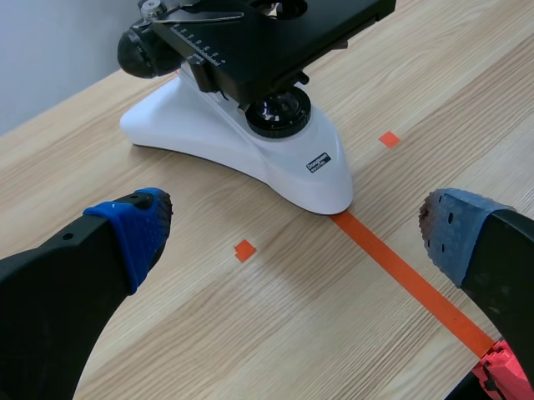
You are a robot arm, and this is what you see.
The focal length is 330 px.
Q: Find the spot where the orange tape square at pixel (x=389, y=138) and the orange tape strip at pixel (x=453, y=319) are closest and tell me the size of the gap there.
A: 4 inches.
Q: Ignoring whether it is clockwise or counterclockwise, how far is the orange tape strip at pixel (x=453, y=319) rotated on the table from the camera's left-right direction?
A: 52 degrees.
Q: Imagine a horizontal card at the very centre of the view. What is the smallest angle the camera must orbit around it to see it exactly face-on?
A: 32 degrees.
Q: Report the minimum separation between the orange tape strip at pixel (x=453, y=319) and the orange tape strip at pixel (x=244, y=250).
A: 3 inches.
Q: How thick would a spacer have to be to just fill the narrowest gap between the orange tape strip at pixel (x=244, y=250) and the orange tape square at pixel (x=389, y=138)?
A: 8 inches.
